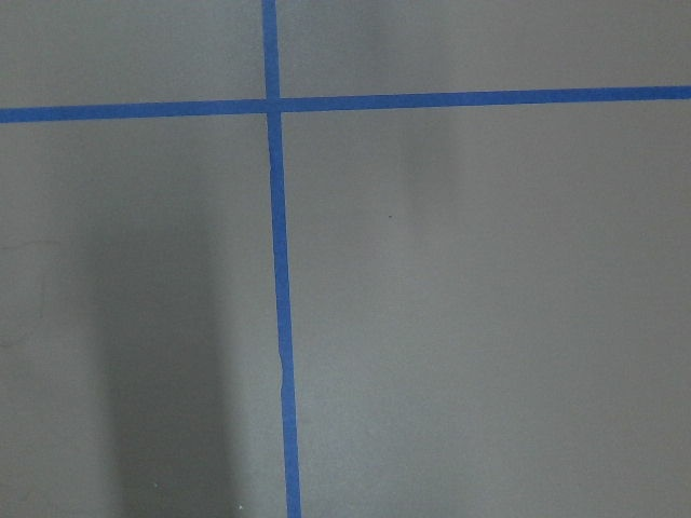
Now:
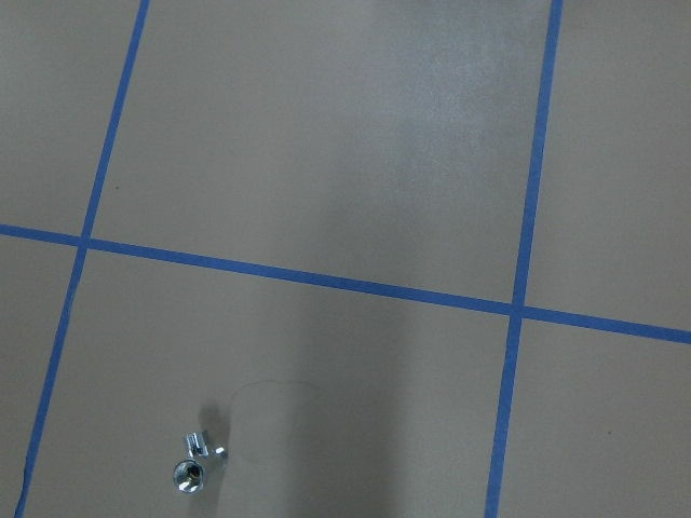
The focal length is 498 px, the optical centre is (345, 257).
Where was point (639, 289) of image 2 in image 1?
[399, 55]
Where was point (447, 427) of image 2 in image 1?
[222, 251]
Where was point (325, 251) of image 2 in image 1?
[32, 78]
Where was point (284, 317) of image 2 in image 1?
[1, 170]
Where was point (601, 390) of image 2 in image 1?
[376, 173]
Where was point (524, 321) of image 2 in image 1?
[283, 115]
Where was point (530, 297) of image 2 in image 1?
[285, 86]
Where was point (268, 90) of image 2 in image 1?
out of view
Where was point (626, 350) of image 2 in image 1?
[395, 125]
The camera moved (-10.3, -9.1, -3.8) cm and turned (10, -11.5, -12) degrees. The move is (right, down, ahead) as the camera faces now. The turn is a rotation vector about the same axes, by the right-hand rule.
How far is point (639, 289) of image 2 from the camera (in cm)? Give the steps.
Same point in image 1: (399, 55)
Lens distortion: small
With the camera's turn undone = (399, 55) rotated by (-10, 11.5, 12) degrees = (530, 168)
Shift in y = 168 - 289 = -121 px
Pixels from centre = 168 - 257 = -89 px
Depth = (focal length * move down - pixels from centre * move ahead) / shift = (498 * (-9.1) - (-89) * (-3.8)) / (-121) = (-4531.8 - 338.2) / (-121) = -4870 / (-121) = 40.2 cm
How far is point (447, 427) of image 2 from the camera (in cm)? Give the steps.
Same point in image 1: (222, 251)
Lens distortion: small
With the camera's turn undone = (222, 251) rotated by (-10, 11.5, 12) degrees = (318, 322)
Shift in x = 318 - 447 = -129 px
Pixels from centre = 318 - 345 = -27 px
Depth = (focal length * move right - pixels from centre * move ahead) / shift = (498 * (-10.3) - (-27) * (-3.8)) / (-129) = (-5129.4 - 102.6) / (-129) = -5232 / (-129) = 40.6 cm
